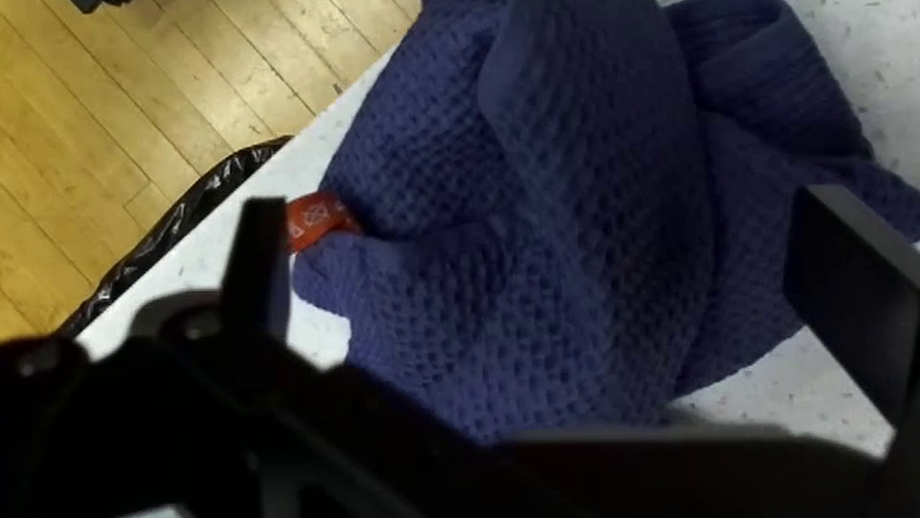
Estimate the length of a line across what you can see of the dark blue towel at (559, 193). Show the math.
True size ≈ 14.1 cm
Edge pixels: (348, 354), (794, 16)
Size in pixels = √((794 − 348)² + (354 − 16)²) = 560 px
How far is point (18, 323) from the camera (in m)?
1.346
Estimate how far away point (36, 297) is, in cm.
133.1
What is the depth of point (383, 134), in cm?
23.8
